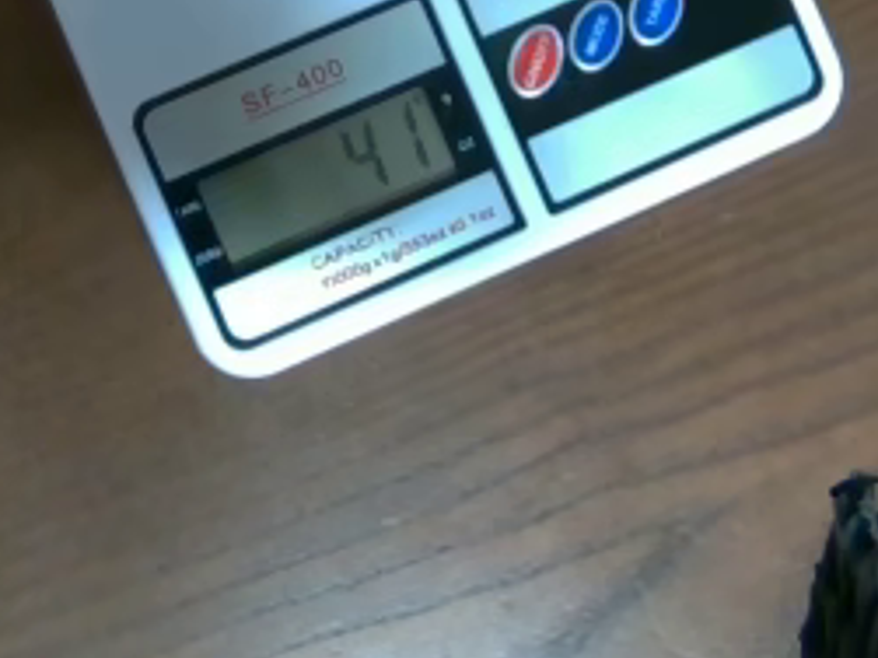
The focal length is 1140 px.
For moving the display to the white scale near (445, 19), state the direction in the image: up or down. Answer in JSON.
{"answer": "up"}
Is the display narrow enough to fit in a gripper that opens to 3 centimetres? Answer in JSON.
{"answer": true}
